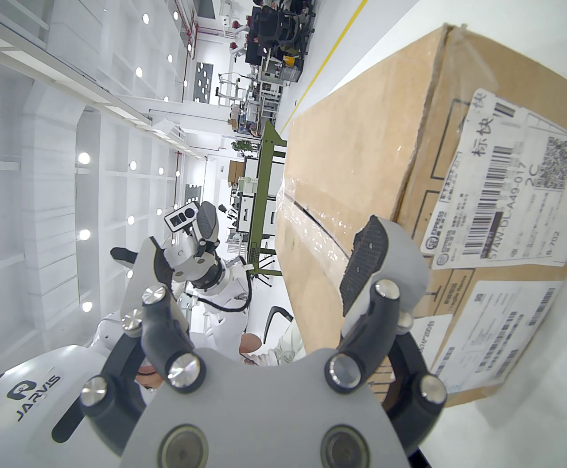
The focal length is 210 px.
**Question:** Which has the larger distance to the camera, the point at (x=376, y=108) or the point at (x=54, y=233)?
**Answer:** point at (x=54, y=233)

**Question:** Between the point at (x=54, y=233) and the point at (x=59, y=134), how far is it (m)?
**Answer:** 1.75

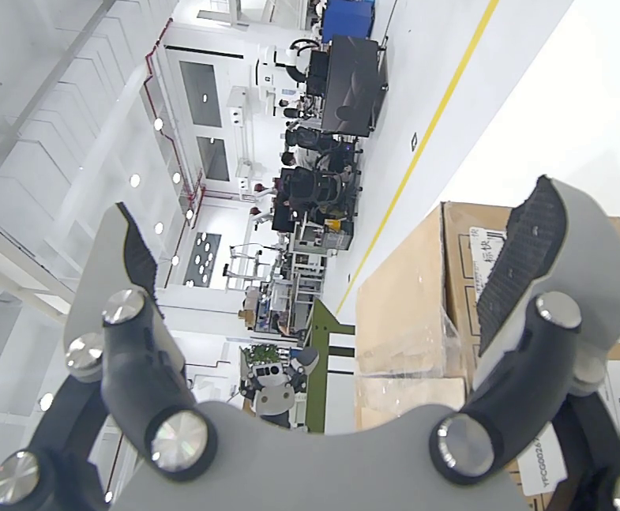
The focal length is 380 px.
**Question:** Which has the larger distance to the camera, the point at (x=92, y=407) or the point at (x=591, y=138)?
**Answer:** point at (x=591, y=138)

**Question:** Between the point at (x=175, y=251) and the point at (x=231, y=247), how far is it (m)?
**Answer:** 1.13

